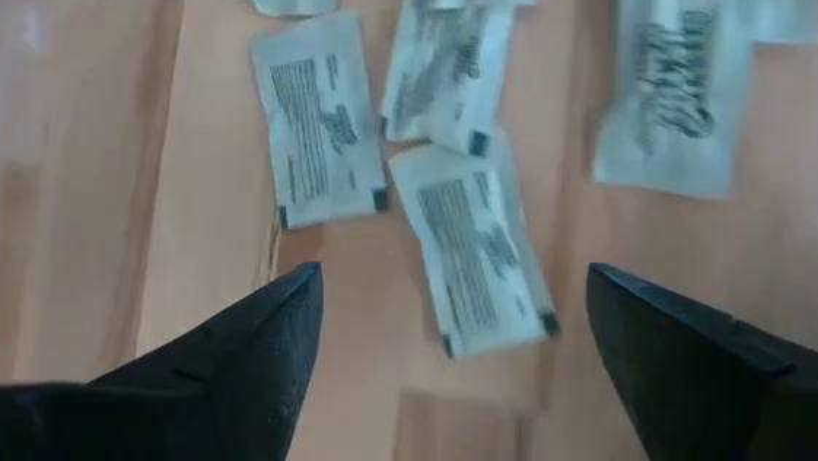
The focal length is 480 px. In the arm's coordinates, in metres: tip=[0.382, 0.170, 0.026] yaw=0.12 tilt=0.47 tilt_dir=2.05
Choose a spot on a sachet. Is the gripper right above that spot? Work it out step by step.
Sachet: pixel (474, 251)
Going straight down, the gripper lands at: (471, 270)
Offset right in the picture ~ 0.001 m
Offset up in the picture ~ 0.005 m
Picture right, in the arm's axes = (cos(yaw), sin(yaw)) = (cos(0.12), sin(0.12)) = (0.993, 0.120)
Picture up, in the arm's axes = (-sin(yaw), cos(yaw)) = (-0.120, 0.993)
Move = offset right * picture right + offset up * picture up = 0.001 * (0.993, 0.120) + 0.005 * (-0.120, 0.993) = (0.000, 0.005) m
New position = tip + move = (0.382, 0.170) + (0.000, 0.005) = (0.382, 0.175) m
Distance to move = sqrt(0.000**2 + 0.005**2) = 0.005 m
Lined up (within 0.02 m)? 0.005 < 0.02, so yes
